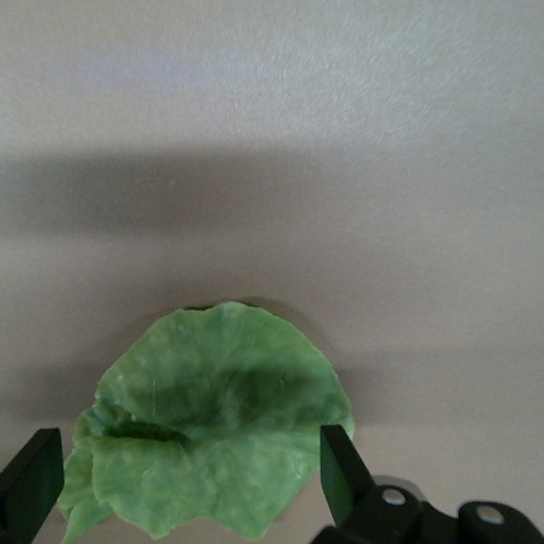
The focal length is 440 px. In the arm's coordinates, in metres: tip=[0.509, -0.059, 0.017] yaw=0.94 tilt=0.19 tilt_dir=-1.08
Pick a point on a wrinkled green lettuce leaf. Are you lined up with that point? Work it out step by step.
Wrinkled green lettuce leaf: at (211, 448)
Spot straight below the gripper: (198, 403)
Gap right in the picture ~ 0.005 m
Gap up in the picture ~ -0.022 m
Picture right, in the arm's axes = (cos(yaw), sin(yaw)) = (cos(0.94), sin(0.94)) = (0.590, 0.808)
Picture up, in the arm's axes = (-sin(yaw), cos(yaw)) = (-0.808, 0.590)
Move = gap right * picture right + gap up * picture up = 0.005 * (0.590, 0.808) + (-0.022) * (-0.808, 0.590) = (0.021, -0.009) m
Goal = tip + move = (0.509, -0.059) + (0.021, -0.009) = (0.530, -0.068) m
Distance to move = sqrt(0.021**2 + (-0.009)**2) = 0.023 m
Lined up (within 0.02 m)? 0.023 >= 0.02, so no
